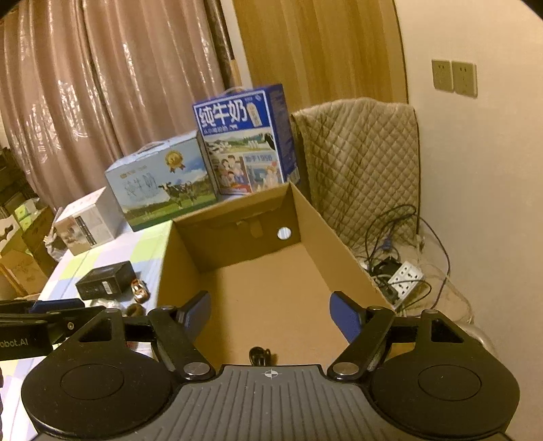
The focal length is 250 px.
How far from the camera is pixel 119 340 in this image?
6.3cm

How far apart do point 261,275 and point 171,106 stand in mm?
1364

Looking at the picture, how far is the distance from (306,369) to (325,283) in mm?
351

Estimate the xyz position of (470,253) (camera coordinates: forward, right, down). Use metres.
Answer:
(0.583, 0.592, 0.053)

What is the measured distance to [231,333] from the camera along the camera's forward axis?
1.175 ft

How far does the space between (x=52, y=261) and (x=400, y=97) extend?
179.6 centimetres

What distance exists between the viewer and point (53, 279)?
0.571m

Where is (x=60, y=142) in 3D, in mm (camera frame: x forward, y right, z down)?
(1227, -1459, -648)

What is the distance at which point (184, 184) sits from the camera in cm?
63.9

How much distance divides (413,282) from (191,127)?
55.67 inches

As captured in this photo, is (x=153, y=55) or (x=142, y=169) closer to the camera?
(x=142, y=169)

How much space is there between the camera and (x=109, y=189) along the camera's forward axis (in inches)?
27.98

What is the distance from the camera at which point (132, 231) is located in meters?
0.688

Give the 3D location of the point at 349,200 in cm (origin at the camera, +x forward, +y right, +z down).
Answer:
(76.6, 24.6, -11.0)

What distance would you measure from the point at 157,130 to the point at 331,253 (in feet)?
4.828

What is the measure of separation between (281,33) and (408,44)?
40.2 cm

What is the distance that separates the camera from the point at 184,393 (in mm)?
48

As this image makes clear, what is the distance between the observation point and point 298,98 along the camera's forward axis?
2.126 feet

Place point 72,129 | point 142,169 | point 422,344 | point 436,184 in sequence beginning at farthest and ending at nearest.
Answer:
1. point 72,129
2. point 436,184
3. point 142,169
4. point 422,344

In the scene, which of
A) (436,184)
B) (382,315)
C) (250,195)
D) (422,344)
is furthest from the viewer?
(436,184)

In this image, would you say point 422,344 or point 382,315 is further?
point 382,315

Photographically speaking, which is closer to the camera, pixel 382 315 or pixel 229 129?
pixel 382 315

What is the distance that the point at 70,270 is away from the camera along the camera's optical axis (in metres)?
0.593
